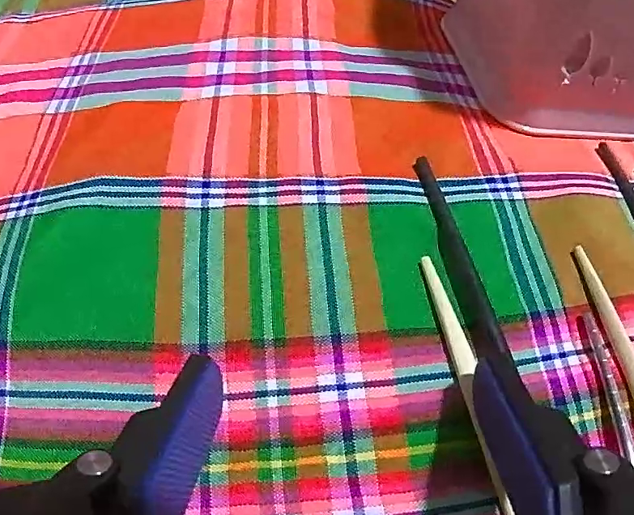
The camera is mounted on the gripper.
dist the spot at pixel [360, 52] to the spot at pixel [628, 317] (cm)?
That's roughly 15.3 cm.
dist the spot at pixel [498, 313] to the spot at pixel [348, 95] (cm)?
That's roughly 10.1 cm.
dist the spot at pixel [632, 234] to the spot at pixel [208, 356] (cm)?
That's roughly 15.2 cm.
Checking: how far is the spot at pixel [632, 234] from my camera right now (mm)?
About 157 mm.
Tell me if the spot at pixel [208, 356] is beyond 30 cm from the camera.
nope
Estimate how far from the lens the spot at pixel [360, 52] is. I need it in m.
0.206 m or so.
